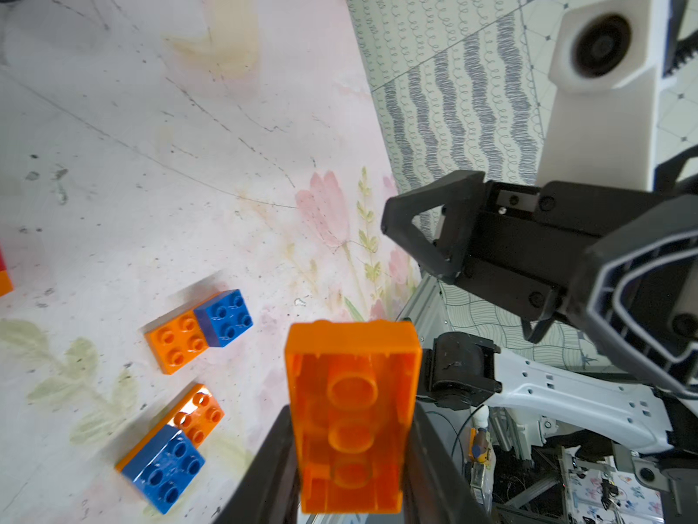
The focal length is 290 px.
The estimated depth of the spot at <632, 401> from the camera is 36.8 cm.
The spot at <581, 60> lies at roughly 13.5 cm from the camera.
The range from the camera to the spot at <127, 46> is 22.0 cm.
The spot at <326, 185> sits 40.4 cm from the camera.
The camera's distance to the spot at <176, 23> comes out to 25.5 cm.
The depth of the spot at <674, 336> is 10.5 cm.
